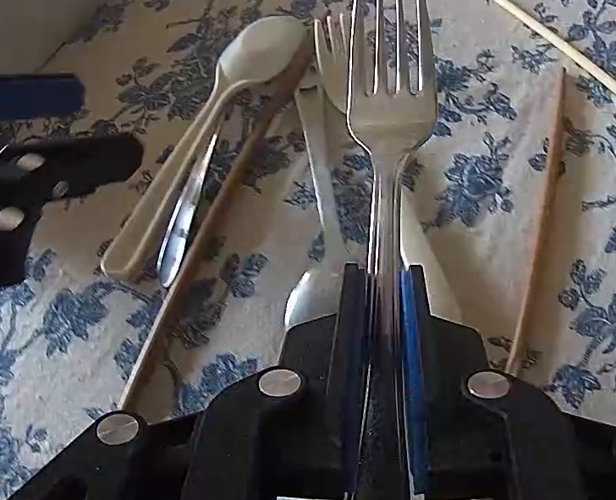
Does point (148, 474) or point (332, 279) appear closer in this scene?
point (148, 474)

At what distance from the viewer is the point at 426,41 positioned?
148 mm

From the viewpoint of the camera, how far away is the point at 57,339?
0.634 feet

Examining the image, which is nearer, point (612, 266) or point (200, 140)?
point (612, 266)

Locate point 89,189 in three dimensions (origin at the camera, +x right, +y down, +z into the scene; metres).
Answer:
(-0.072, -0.017, 0.160)

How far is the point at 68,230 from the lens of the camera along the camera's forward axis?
213 millimetres

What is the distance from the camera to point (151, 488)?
0.242 ft

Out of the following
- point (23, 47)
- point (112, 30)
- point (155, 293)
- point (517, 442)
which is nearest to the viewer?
point (517, 442)

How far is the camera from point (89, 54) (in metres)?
0.258

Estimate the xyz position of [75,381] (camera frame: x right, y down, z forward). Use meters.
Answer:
(-0.091, 0.054, 0.185)

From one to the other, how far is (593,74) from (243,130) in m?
0.170

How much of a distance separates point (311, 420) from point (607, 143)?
19.3 centimetres

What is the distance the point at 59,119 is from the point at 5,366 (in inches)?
4.90

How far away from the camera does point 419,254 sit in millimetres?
183

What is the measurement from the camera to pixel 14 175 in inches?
4.97

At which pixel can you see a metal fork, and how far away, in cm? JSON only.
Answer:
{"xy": [389, 90], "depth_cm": 14.8}

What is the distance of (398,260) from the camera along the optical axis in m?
0.128
